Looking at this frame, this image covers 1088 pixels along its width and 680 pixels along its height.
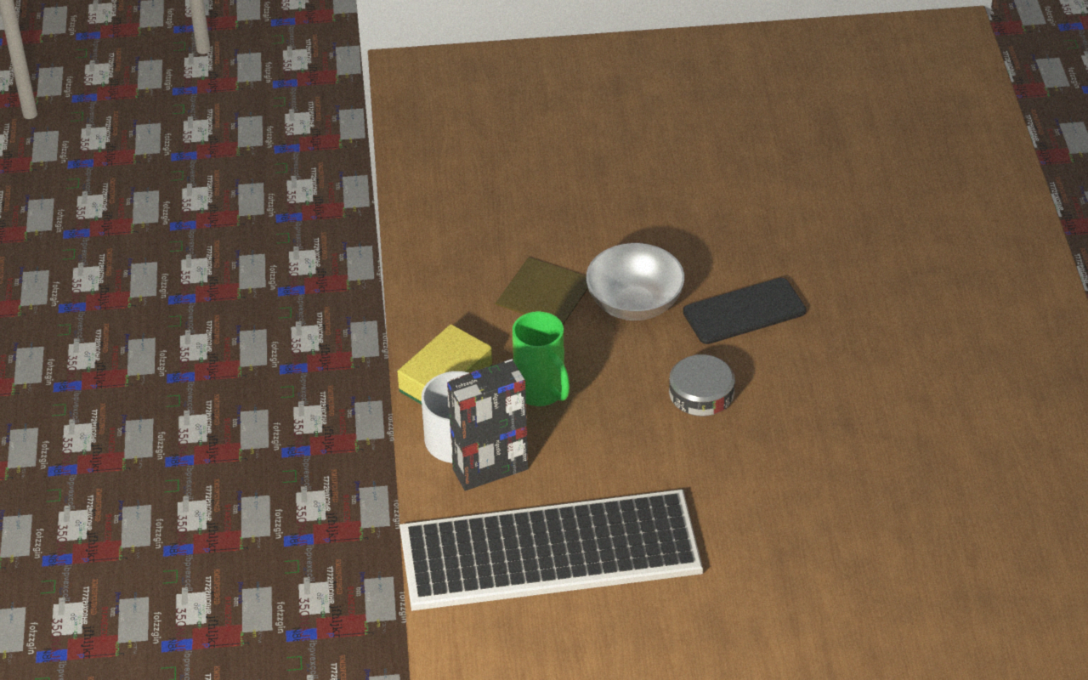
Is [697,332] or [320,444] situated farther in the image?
[320,444]

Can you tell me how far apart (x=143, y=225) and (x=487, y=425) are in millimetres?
1782

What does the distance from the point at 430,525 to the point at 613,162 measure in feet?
2.417

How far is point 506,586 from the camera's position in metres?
3.022

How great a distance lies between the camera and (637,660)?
295.8cm

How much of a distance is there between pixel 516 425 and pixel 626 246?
40.1 cm

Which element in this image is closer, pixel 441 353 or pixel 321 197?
pixel 441 353

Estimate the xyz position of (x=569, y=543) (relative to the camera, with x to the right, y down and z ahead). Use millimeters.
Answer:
(32, 251, 3064)

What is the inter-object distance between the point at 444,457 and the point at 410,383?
0.121 m

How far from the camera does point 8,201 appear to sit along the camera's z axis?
4.752 metres

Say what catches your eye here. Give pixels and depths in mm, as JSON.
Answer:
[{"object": "bowl", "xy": [635, 280], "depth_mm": 3407}, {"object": "mug", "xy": [541, 358], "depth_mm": 3188}]

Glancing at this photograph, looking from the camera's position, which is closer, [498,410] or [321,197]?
[498,410]

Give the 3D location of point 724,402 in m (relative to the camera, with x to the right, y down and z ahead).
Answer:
(0.234, 0.081, 3.226)

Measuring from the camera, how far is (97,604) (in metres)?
4.055

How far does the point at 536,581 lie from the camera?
119.11 inches

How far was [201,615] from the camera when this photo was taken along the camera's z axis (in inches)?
158.86

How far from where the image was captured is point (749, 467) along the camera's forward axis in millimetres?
3171

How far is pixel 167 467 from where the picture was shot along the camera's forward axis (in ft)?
13.986
